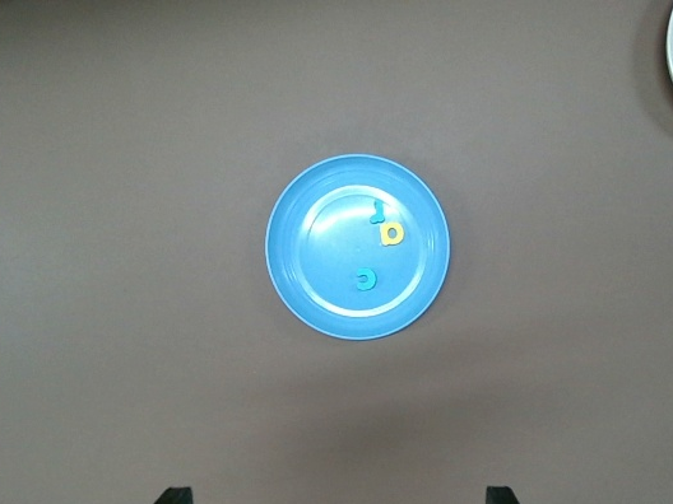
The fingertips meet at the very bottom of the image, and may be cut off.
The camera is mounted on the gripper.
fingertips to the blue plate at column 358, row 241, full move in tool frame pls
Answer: left 0.2 inches, up 4.2 inches, forward 15.5 inches
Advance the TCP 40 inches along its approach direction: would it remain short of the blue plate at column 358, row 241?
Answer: no
